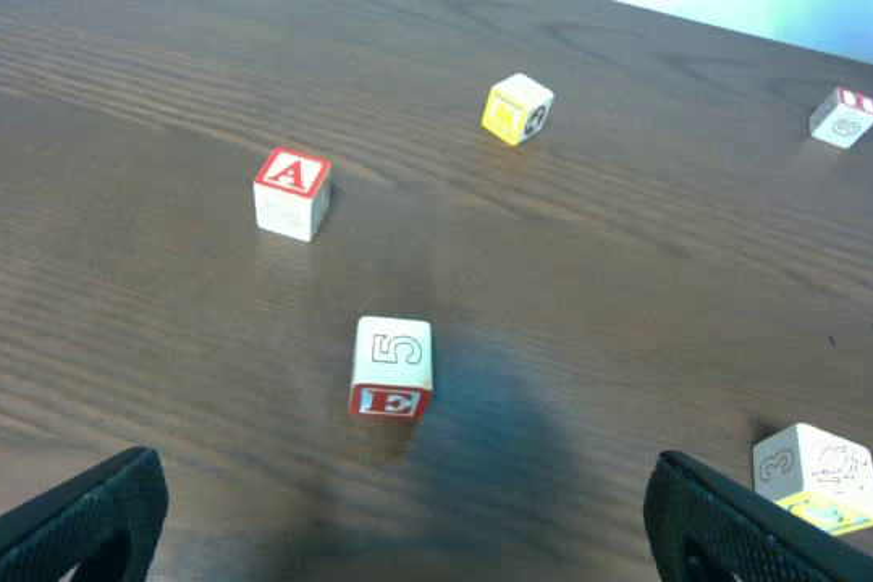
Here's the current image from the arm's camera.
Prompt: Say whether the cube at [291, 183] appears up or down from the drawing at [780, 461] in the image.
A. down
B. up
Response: B

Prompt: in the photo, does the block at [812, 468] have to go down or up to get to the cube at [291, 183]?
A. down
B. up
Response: B

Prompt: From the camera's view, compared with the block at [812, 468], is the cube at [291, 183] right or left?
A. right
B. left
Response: B

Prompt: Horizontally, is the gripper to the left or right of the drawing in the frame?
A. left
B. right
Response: A

